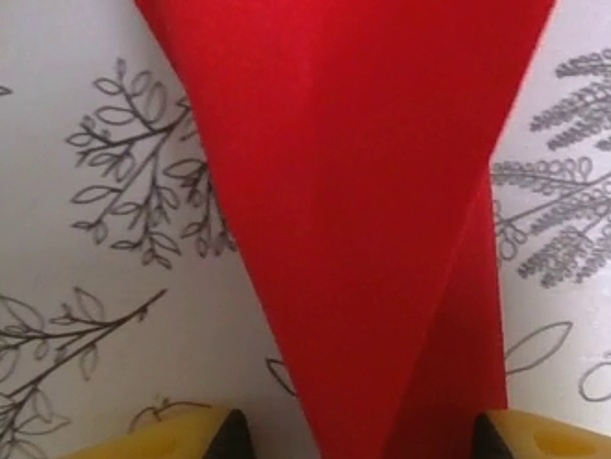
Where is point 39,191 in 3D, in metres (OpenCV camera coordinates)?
(-0.031, -0.005, 0.086)

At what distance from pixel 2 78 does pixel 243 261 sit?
0.035 meters

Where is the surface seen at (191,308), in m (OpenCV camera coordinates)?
(-0.014, 0.010, 0.091)

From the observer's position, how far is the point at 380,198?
8.6 cm

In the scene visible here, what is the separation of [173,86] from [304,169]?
0.018 m

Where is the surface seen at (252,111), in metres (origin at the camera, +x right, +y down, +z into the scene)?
(-0.006, -0.014, 0.083)

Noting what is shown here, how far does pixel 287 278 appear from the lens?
0.089 m

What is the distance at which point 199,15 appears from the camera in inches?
3.13

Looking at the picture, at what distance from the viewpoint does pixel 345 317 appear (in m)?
0.090

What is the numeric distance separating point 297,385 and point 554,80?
0.163 feet

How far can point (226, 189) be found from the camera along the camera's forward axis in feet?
0.282

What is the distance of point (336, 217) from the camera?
86mm

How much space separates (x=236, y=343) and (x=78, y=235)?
0.023m

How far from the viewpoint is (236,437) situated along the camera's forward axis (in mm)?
89

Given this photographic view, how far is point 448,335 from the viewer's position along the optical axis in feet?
0.305

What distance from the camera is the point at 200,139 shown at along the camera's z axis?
8.4 centimetres

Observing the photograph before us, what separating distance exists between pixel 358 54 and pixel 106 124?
0.100 ft

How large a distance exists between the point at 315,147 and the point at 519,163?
26 mm
